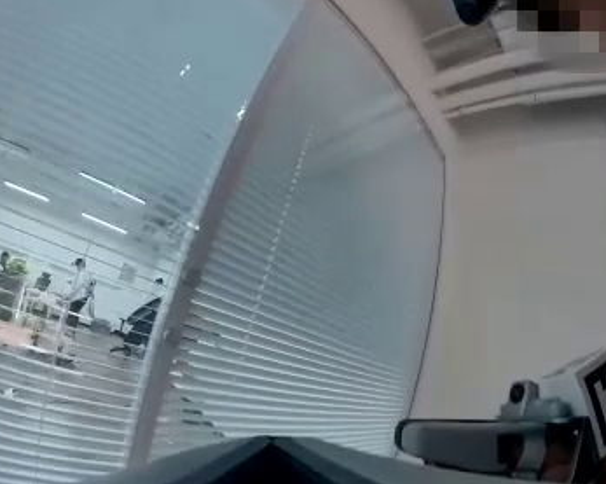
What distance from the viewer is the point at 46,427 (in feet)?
0.755

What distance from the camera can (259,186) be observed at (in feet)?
1.982

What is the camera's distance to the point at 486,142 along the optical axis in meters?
1.610

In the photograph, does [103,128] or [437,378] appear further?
[437,378]

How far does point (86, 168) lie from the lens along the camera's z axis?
360 millimetres

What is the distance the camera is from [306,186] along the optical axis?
712 millimetres

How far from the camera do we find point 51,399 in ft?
0.825

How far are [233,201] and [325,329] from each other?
16.41 inches

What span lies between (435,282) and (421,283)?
0.177 meters

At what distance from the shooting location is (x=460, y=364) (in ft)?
3.469

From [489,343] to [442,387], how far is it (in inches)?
11.79

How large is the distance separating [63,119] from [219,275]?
1.316 feet

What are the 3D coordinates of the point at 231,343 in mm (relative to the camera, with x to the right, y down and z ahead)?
(-146, 206, 499)

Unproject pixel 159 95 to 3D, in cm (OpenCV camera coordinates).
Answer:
(-26.7, -30.1, 46.1)

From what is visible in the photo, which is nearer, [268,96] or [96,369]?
[96,369]

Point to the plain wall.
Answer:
(545, 261)

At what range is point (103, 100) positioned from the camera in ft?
1.268

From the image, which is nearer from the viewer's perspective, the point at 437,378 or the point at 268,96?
the point at 268,96
